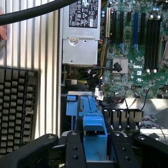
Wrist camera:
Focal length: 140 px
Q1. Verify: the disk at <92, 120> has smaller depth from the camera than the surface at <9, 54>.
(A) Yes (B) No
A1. (A) Yes

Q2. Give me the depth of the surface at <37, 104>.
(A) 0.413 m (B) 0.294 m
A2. (A) 0.413 m

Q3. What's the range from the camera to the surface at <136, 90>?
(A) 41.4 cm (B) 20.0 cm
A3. (A) 41.4 cm

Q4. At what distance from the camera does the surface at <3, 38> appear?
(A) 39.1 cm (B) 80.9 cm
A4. (A) 39.1 cm

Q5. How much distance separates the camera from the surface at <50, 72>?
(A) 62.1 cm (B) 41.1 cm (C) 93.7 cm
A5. (B) 41.1 cm

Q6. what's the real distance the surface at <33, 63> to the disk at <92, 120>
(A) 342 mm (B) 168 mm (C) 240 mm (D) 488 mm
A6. (A) 342 mm

